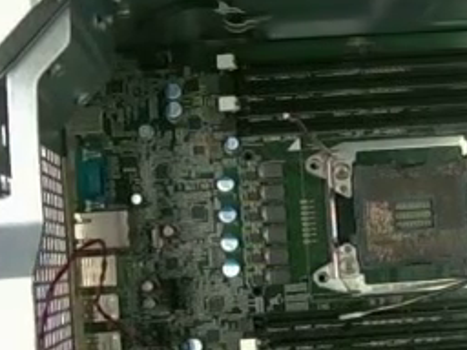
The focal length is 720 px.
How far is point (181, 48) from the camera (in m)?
0.359
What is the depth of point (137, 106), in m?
0.359
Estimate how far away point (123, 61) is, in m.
0.360
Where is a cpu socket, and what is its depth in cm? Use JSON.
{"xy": [422, 208], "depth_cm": 35.8}
